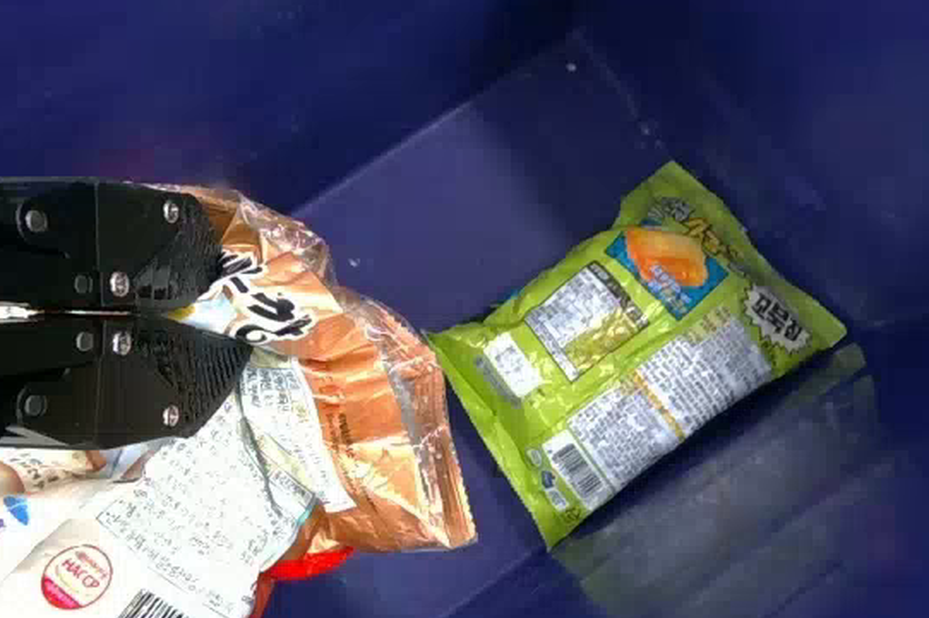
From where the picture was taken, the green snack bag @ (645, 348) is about 25.9 cm away.
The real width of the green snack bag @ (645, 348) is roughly 8.4 cm.
